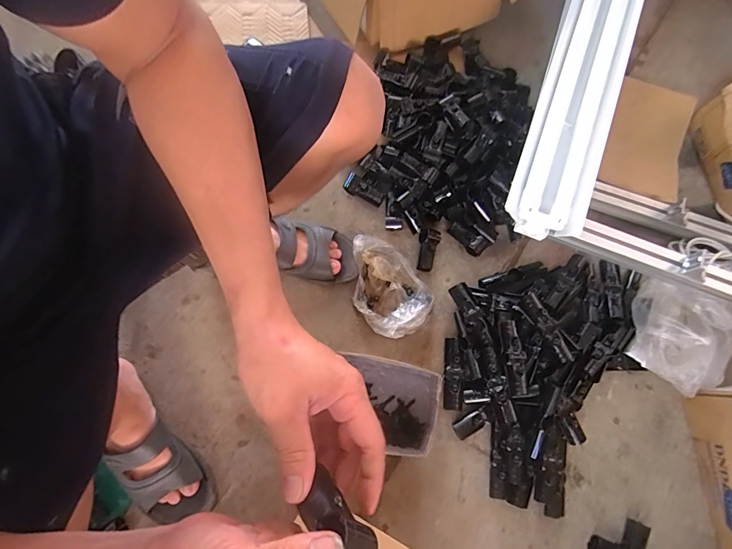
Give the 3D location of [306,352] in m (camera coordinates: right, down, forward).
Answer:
(-0.043, 0.058, 0.301)

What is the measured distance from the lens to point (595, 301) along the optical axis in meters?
0.778

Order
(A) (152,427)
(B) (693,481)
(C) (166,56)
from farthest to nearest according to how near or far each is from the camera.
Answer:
(B) (693,481) → (A) (152,427) → (C) (166,56)

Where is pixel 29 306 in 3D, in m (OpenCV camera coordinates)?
(-0.328, 0.033, 0.417)

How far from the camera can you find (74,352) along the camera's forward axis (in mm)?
428

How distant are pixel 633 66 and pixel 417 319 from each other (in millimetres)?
877

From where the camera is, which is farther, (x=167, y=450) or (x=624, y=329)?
(x=624, y=329)

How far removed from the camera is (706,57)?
38.96 inches

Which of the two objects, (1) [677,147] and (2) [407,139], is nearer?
(2) [407,139]

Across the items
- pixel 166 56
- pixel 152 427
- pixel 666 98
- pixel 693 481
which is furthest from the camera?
pixel 666 98

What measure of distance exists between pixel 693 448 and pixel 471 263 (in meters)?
0.560

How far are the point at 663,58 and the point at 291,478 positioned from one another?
127.9 cm

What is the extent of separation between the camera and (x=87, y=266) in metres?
0.437

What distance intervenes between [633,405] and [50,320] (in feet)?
3.038

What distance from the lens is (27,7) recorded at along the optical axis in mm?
268

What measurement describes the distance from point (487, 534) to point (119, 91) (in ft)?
2.709

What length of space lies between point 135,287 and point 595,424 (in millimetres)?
789

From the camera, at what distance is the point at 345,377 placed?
29.8 centimetres

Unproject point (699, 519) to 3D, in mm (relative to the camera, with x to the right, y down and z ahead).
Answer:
(637, 466, 728)

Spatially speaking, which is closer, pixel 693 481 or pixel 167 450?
pixel 167 450

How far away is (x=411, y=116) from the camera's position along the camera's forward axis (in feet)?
2.698

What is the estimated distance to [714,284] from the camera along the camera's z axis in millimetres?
673

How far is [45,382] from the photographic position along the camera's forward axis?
0.413m
